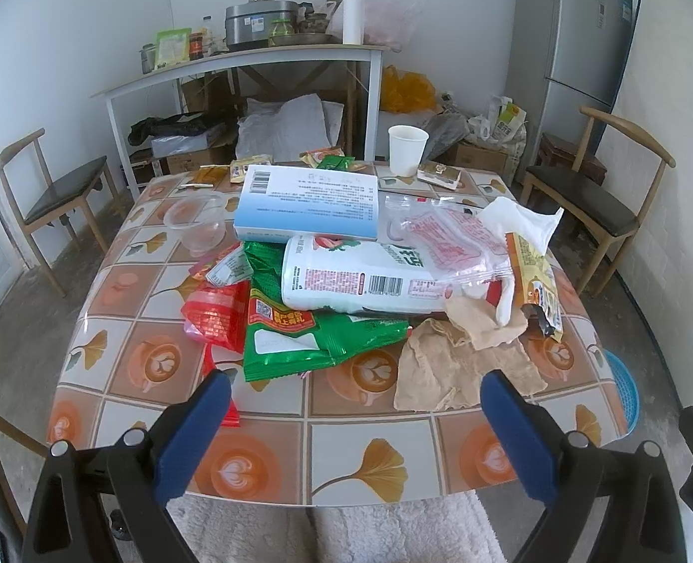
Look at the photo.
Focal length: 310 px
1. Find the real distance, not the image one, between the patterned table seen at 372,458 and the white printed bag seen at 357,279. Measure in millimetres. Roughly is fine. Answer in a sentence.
distance from the patterned table seen at 372,458 to the white printed bag seen at 357,279 is roughly 140 millimetres
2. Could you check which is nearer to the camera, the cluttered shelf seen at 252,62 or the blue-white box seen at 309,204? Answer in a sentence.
Depth-wise, of the cluttered shelf seen at 252,62 and the blue-white box seen at 309,204, the nearer is the blue-white box.
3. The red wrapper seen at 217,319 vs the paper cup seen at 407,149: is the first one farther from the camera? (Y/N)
N
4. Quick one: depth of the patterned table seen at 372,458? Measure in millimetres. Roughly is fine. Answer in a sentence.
From the viewpoint of this photo, the patterned table seen at 372,458 is 199 millimetres away.
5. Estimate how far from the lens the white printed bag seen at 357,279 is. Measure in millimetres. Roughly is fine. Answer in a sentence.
From the viewpoint of this photo, the white printed bag seen at 357,279 is 243 millimetres away.
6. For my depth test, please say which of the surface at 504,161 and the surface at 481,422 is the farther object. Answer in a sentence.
Between the surface at 504,161 and the surface at 481,422, the one lying at greater depth is the surface at 504,161.
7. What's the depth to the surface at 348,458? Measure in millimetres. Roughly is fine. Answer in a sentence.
The image puts the surface at 348,458 at a depth of 200 millimetres.
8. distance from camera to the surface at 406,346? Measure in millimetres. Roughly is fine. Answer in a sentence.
Looking through the camera, the surface at 406,346 is about 255 millimetres away.
